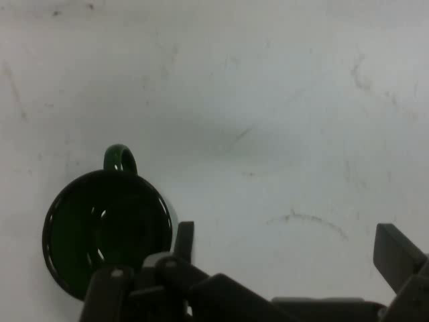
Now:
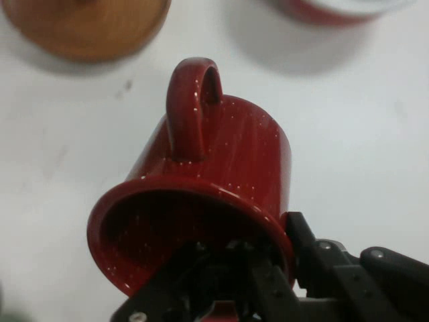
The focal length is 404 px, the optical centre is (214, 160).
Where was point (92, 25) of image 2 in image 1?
out of view
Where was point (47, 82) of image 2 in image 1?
out of view
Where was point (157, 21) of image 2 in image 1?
out of view
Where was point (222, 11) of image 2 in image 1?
out of view
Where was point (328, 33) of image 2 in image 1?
out of view
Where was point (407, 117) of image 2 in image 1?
out of view
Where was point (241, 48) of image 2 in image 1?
out of view
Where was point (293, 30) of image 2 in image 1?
out of view
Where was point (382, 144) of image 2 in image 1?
out of view
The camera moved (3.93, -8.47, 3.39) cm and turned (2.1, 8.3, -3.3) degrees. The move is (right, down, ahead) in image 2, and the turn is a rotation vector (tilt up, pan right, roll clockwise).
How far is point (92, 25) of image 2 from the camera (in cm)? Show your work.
Match in image 1: out of view, so can't triangulate
Estimated depth: about 36.7 cm
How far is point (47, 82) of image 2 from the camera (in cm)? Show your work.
Match in image 1: out of view, so can't triangulate
Estimated depth: about 36.1 cm
